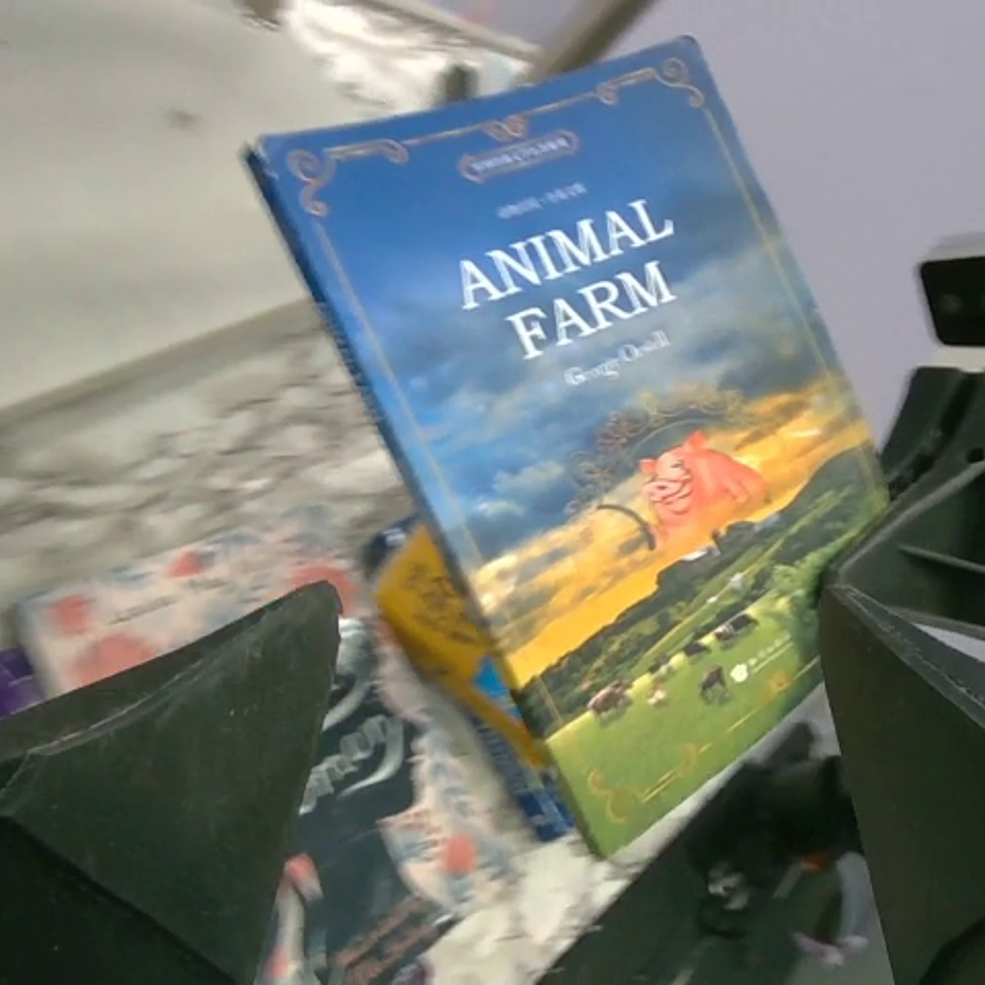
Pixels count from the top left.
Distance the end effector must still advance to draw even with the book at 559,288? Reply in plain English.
The gripper's remaining advance to be level with the book at 559,288 is 4.5 inches.
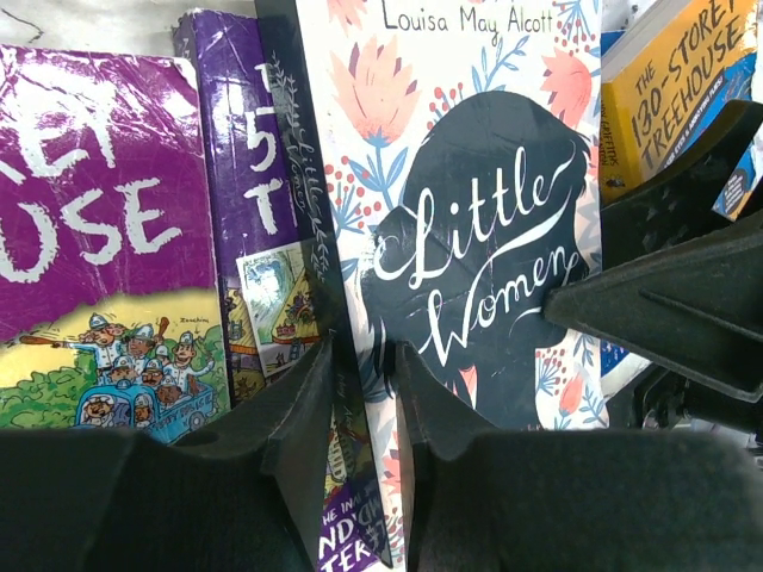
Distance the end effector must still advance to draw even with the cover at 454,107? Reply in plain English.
The gripper's remaining advance to be level with the cover at 454,107 is 2.2 inches.
